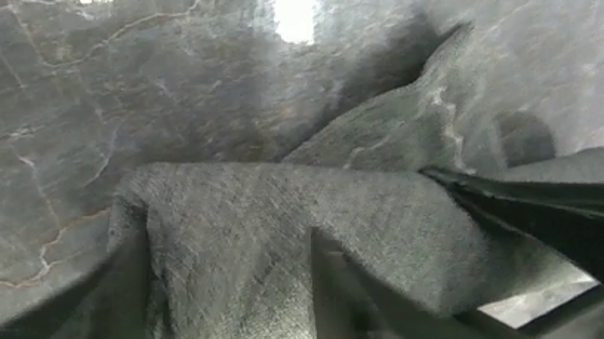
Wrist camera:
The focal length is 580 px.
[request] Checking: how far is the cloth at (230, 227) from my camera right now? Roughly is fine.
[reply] 16 cm
